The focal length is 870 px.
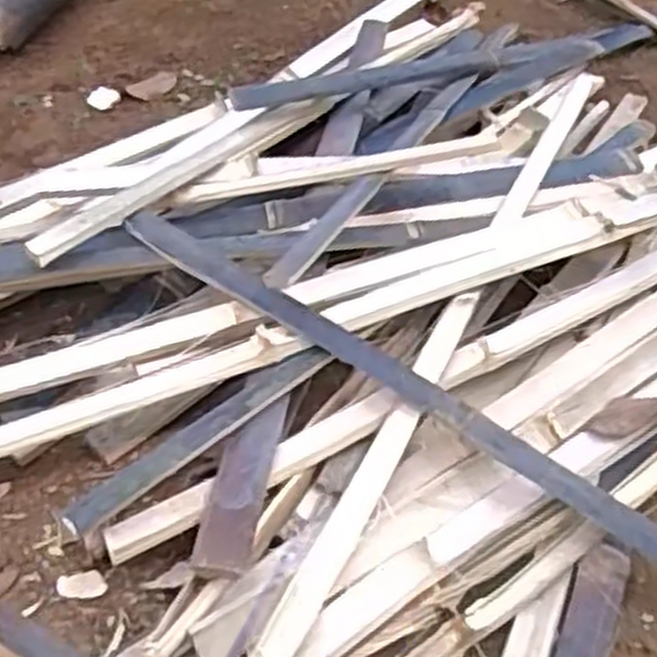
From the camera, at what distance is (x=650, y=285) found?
0.979 metres

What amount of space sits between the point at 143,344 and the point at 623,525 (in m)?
0.471

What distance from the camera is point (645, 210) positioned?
37.57 inches

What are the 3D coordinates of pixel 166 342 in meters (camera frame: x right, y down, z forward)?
(-0.159, 0.012, 0.864)

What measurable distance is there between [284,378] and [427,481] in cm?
16.1

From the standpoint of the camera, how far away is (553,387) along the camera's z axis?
89.3 cm

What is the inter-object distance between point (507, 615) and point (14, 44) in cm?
106.3

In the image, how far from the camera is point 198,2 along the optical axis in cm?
144.2

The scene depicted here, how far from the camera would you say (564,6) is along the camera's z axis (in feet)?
5.060

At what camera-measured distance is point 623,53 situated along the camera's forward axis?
4.671 ft

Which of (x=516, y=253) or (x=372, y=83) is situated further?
(x=372, y=83)

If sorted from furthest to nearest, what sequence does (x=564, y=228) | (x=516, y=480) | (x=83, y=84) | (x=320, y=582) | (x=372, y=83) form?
(x=83, y=84)
(x=372, y=83)
(x=564, y=228)
(x=516, y=480)
(x=320, y=582)

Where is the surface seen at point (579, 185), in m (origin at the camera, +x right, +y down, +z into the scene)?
(0.294, -0.168, 1.010)

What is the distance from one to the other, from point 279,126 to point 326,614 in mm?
567

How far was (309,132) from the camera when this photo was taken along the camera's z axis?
3.880 feet

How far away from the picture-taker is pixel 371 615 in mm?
757

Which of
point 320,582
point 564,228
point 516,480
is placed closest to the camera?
point 320,582

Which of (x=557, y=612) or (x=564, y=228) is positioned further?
(x=564, y=228)

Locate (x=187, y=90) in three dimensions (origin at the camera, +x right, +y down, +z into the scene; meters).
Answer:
(-0.215, -0.364, 1.300)

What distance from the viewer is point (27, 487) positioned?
2.772 feet

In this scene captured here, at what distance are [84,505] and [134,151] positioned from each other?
1.876 ft

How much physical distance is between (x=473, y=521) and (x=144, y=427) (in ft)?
1.069
